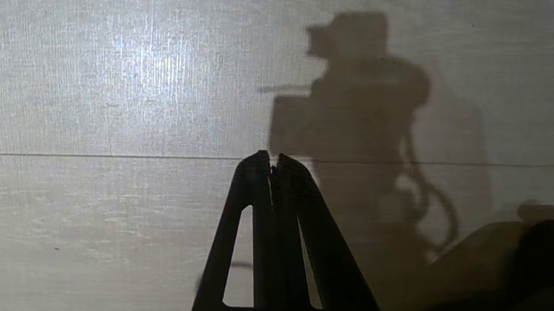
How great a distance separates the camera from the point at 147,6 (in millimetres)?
442

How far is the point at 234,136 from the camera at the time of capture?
1.558ft

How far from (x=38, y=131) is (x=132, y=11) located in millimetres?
154

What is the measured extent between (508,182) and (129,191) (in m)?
0.399

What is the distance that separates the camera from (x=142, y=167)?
472mm

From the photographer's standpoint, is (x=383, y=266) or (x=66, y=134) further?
(x=383, y=266)

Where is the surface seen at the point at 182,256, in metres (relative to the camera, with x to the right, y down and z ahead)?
(-0.103, 0.111, 0.495)

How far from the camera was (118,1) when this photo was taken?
1.438ft

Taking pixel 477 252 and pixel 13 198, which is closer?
pixel 13 198

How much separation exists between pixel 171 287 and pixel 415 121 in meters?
0.315

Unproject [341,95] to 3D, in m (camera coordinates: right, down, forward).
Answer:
(0.064, -0.059, 0.477)

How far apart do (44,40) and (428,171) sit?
0.410 metres

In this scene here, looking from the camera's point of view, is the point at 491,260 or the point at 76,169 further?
the point at 491,260

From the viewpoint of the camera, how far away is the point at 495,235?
1.716 feet

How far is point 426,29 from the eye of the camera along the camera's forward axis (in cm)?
47.2

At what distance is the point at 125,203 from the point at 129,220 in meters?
0.020

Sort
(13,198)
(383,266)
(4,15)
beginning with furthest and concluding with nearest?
(383,266)
(13,198)
(4,15)

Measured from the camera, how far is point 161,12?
0.444m

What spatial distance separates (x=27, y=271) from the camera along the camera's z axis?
19.07 inches

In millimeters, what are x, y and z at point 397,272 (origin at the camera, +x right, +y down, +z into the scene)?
(133, 131, 522)

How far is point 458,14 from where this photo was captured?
0.472 m

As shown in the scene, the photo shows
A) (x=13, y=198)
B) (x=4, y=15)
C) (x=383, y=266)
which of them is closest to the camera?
(x=4, y=15)
